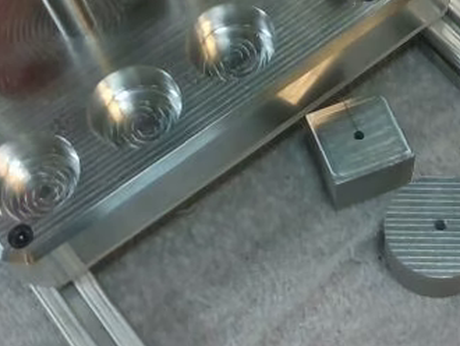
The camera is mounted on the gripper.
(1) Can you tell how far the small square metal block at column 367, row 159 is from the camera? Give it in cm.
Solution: 38.8 cm
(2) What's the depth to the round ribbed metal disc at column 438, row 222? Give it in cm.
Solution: 37.6 cm
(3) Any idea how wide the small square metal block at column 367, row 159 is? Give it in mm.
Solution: 40 mm
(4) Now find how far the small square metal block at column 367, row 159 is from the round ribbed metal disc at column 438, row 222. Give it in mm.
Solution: 44 mm
